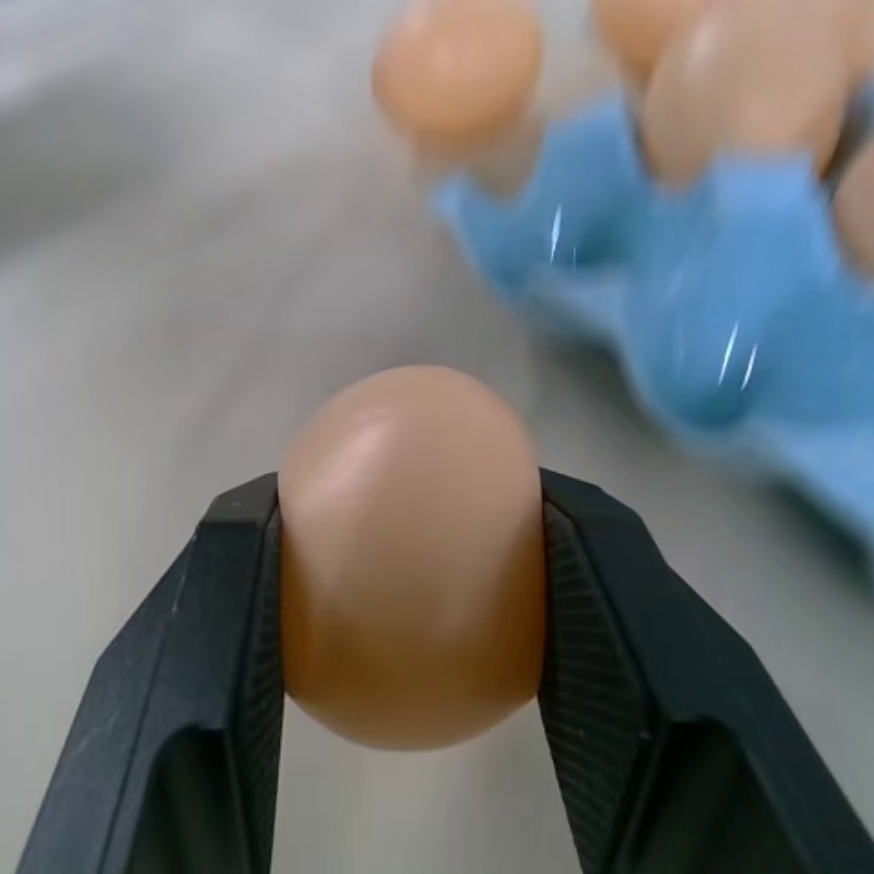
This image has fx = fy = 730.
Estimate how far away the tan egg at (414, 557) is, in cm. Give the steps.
Real span ≈ 2.9 cm
Edges: (283, 562), (541, 553)
Apparent span = sqrt((541 - 283)^2 + (562 - 553)^2) = 258 px
Distance from the camera = focal length * real span / apparent span = 730 * 2.9 / 258 = 8.2 cm
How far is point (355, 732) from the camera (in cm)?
8.0
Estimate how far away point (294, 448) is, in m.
0.09
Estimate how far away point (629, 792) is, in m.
0.06
